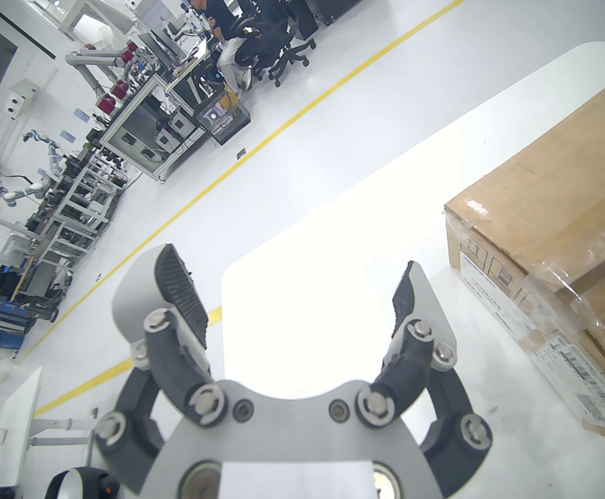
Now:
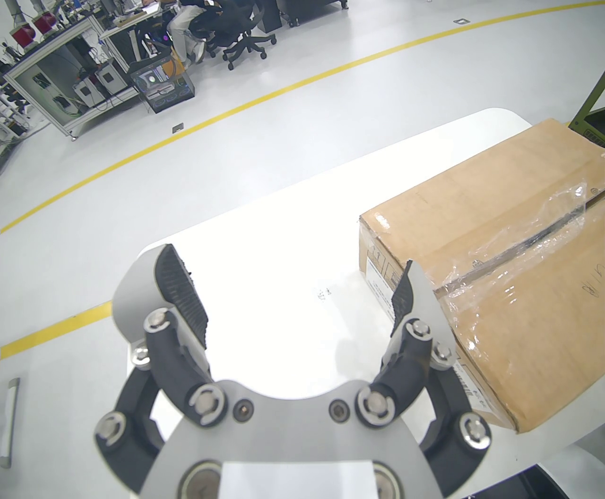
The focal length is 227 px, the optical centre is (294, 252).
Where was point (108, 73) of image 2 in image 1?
[178, 120]
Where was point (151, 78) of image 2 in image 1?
[212, 115]
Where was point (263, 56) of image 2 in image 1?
[305, 64]
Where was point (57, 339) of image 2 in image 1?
hidden
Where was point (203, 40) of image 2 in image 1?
[249, 67]
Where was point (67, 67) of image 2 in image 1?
[146, 123]
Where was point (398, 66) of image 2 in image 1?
[453, 26]
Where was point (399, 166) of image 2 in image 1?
[481, 134]
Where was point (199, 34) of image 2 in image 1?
[244, 62]
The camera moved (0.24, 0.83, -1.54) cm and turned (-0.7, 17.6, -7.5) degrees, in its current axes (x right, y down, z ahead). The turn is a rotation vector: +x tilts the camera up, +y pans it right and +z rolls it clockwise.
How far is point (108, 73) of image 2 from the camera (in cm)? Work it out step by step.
Same point in image 1: (178, 120)
Lens distortion: too large to triangulate
Estimated depth ≈ 219.3 cm
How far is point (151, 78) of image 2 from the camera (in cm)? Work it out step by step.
Same point in image 1: (212, 115)
Lens distortion: too large to triangulate
Estimated depth ≈ 206.2 cm
